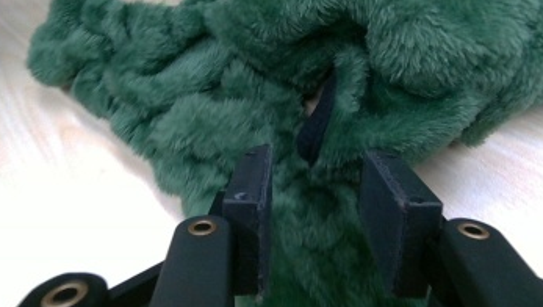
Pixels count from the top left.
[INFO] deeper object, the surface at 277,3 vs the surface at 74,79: The surface at 74,79.
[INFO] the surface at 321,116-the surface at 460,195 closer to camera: The surface at 321,116.
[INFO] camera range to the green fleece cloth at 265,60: 0.14 m.
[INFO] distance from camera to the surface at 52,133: 0.18 m.
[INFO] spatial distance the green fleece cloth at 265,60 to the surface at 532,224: 0.12 m.
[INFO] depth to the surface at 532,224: 0.12 m.
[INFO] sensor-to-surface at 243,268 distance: 0.07 m.
